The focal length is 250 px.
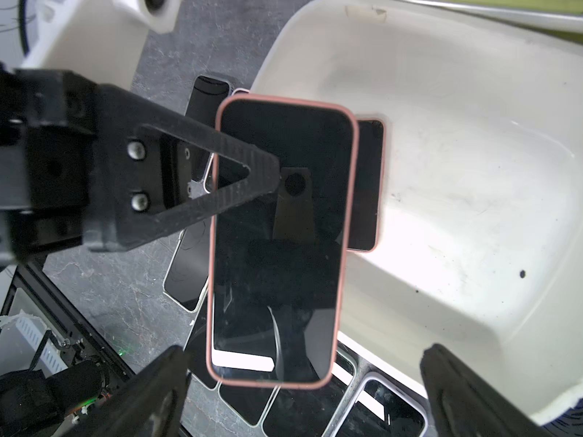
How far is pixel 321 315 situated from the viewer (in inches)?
6.05

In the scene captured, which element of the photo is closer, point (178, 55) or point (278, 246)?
point (278, 246)

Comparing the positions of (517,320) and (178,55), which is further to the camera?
(178,55)

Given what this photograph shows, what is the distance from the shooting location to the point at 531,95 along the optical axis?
22.9 centimetres

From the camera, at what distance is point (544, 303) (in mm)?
223

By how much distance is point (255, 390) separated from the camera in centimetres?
33.9

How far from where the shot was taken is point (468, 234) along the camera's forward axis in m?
0.25

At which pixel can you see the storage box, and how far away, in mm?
(493, 197), 245 mm

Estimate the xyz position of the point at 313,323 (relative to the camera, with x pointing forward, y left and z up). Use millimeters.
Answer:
(155, -14, -62)

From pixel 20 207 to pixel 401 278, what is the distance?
0.979 ft

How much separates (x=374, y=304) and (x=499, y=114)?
0.779 ft

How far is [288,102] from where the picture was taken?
0.14 metres

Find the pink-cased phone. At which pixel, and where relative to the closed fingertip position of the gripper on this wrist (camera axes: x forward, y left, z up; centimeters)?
(282, 265), offset (5.8, 1.2, 2.3)

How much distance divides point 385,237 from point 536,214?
14.8 centimetres

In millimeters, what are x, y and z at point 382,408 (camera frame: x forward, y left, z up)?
(281, -108, -208)

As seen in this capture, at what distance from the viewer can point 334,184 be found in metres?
0.15

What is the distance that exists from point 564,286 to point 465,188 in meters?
0.12

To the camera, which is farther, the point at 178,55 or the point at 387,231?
the point at 178,55

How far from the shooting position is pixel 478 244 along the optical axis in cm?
24.9
